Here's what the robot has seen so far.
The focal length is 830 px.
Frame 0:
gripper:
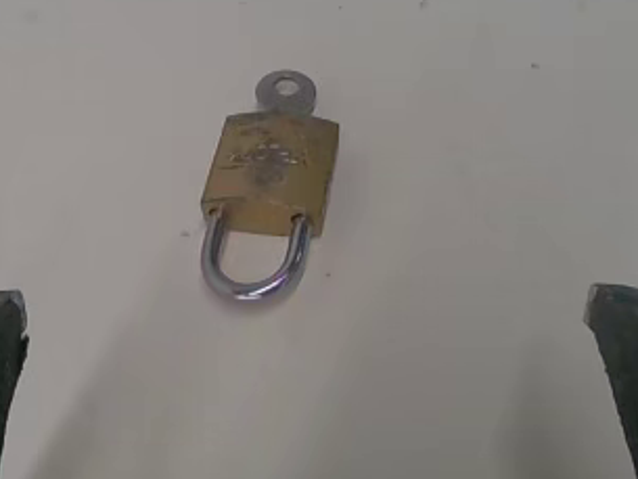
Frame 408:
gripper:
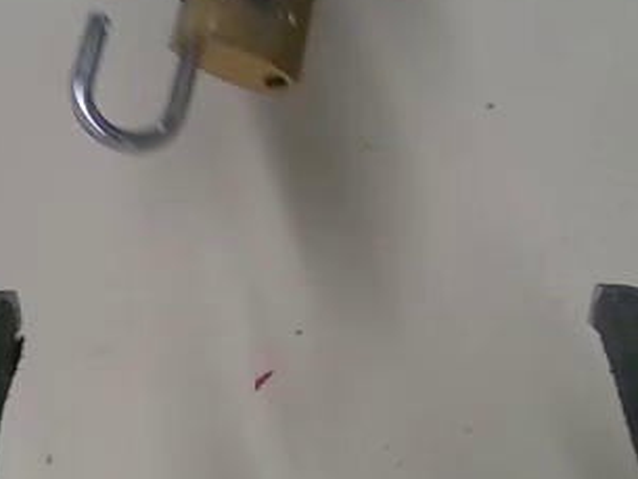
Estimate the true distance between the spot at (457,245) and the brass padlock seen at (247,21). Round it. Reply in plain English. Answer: About 8 centimetres.
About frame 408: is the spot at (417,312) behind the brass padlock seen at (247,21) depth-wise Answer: yes
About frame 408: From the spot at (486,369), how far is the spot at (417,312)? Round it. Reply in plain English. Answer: Looks like 2 centimetres.
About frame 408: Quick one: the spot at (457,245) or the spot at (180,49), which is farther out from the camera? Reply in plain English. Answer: Probably the spot at (457,245).
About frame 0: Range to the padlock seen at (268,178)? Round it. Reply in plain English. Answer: Its depth is about 15 centimetres.
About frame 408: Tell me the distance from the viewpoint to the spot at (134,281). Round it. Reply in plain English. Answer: It's roughly 24 centimetres from the lens.
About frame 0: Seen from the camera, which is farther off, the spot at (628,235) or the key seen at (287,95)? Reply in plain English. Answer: My answer is the key seen at (287,95).
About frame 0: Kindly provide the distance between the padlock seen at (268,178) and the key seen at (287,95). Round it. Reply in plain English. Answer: Best guess: 3 centimetres.
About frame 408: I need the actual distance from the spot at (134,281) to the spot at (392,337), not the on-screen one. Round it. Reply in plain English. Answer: Close to 8 centimetres.
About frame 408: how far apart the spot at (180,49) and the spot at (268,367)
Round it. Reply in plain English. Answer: I get 9 centimetres.
